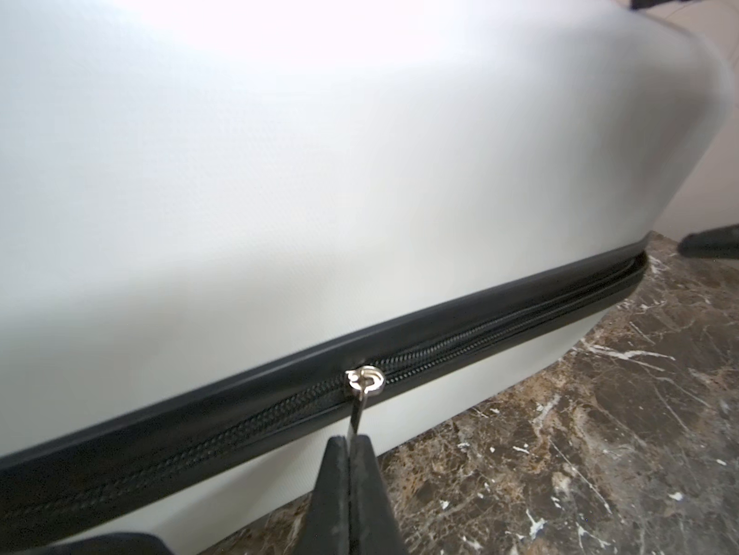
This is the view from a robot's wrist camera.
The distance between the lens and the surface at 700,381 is 11.8 inches.
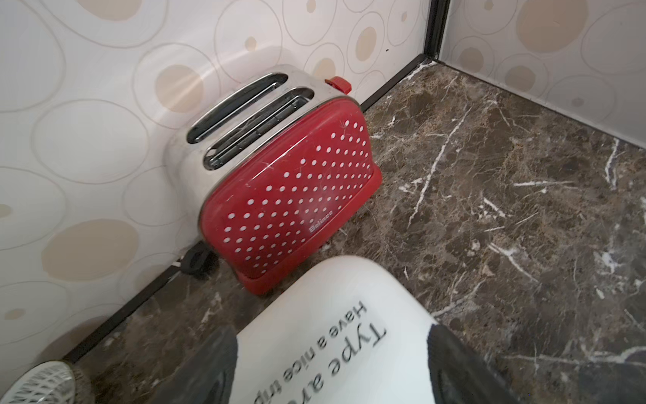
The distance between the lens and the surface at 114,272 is 16.5 inches.
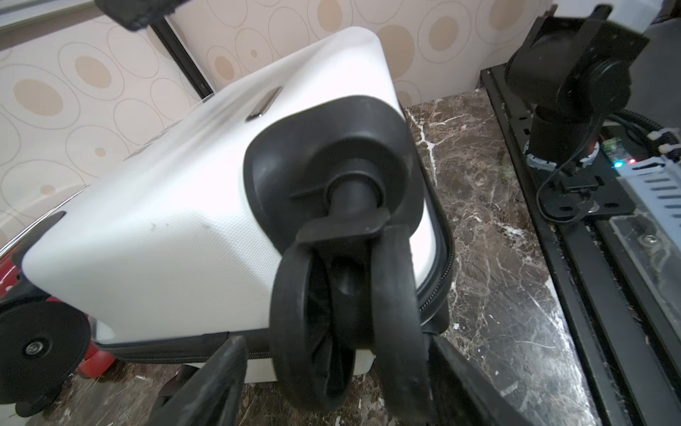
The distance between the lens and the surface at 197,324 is 5.5 inches.
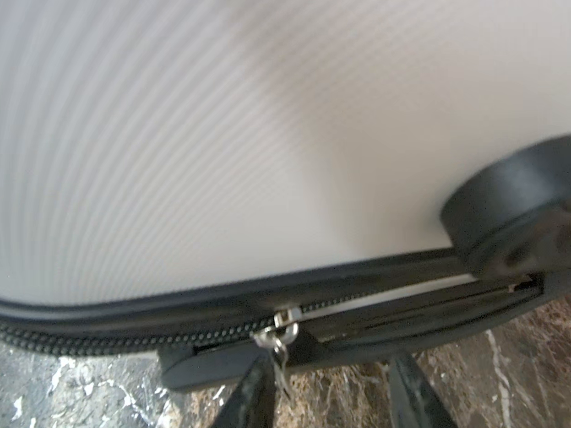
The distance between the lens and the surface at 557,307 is 8.1 inches.
